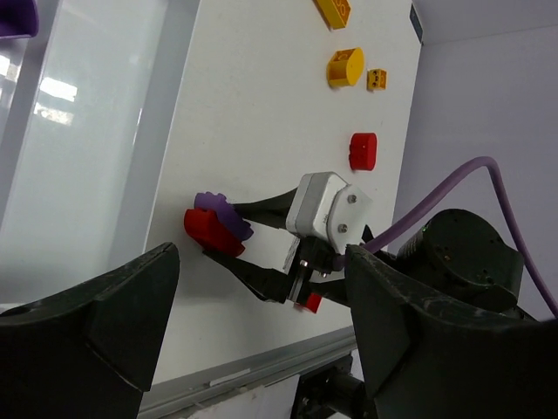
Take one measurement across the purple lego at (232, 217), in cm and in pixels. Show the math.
Actual size ~ 6.6 cm
Opposite edges: (198, 193), (252, 232)
Size in the image = sqrt((252 - 198)**2 + (232 - 193)**2) = 67 px
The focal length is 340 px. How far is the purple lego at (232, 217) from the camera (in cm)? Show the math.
Distance = focal length * actual size / size in the image = 340 * 6.6 / 67 = 33.5 cm
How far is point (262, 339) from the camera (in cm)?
44.7
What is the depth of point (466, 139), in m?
0.79
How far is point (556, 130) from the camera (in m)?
0.69
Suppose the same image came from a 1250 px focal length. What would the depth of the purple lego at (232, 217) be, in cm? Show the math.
Distance = focal length * actual size / size in the image = 1250 * 6.6 / 67 = 123.1 cm
